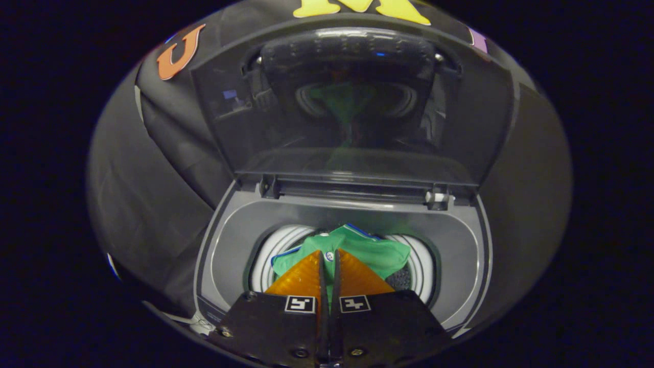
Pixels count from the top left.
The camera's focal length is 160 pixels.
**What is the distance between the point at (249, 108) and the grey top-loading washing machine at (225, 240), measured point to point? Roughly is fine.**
18cm.

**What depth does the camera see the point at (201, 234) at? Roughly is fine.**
70cm.

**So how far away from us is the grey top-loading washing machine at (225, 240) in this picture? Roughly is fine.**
16cm.

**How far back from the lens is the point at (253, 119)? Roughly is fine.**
16cm.

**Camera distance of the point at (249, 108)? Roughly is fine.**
15cm.

